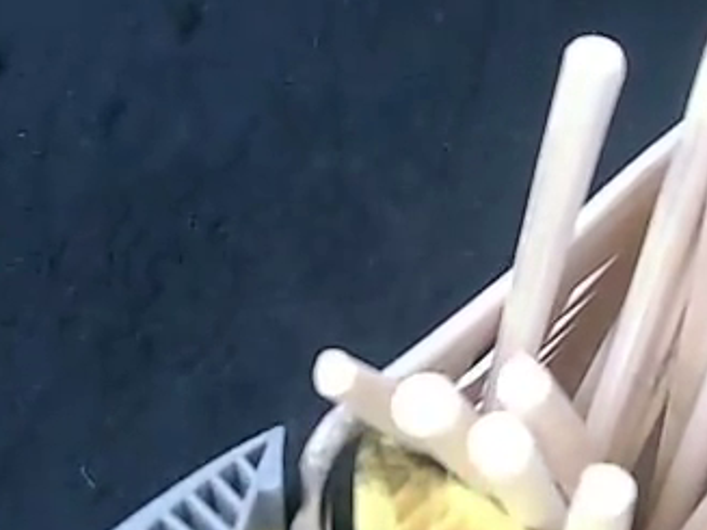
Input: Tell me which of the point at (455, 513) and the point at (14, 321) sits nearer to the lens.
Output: the point at (455, 513)
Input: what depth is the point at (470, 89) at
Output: 275 millimeters
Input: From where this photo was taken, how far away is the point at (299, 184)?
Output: 271 millimeters
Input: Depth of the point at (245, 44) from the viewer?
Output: 284 millimeters
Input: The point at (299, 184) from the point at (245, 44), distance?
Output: 46 millimeters
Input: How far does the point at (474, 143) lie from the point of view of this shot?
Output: 270 millimeters
